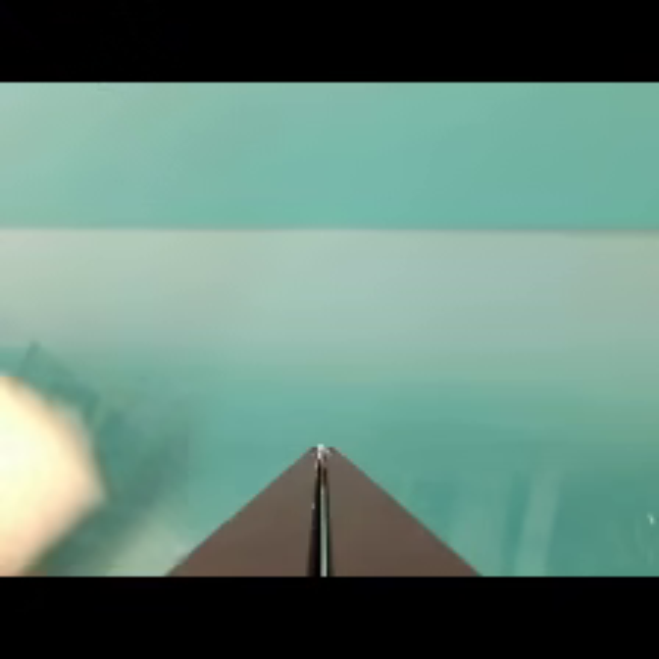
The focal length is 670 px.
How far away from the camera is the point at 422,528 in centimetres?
12.0

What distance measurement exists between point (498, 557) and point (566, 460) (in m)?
0.087

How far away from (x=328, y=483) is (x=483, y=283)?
0.481 meters

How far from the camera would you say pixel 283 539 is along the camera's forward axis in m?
0.116

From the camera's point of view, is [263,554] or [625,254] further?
[625,254]

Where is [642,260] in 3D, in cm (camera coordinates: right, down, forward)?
(29.2, -8.7, 55.5)

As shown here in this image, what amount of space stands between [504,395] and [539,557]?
127 mm

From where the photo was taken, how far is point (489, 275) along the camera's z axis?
58.9cm

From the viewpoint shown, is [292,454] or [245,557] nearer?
[245,557]

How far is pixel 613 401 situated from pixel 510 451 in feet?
0.276

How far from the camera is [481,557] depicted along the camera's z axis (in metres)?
0.469

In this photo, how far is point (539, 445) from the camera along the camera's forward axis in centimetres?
49.8

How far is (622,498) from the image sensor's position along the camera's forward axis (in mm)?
463

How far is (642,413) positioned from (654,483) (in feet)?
0.176

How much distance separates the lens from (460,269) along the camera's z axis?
1.971 feet

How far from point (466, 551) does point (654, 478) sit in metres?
0.137

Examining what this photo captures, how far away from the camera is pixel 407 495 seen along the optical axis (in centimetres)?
50.5

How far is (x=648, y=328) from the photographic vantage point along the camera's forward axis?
52.2cm

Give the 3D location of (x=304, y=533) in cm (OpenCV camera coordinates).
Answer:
(0.3, 2.9, 11.8)

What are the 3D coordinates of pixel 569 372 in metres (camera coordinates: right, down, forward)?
(0.219, 0.005, 0.522)

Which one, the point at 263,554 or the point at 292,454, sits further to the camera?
the point at 292,454
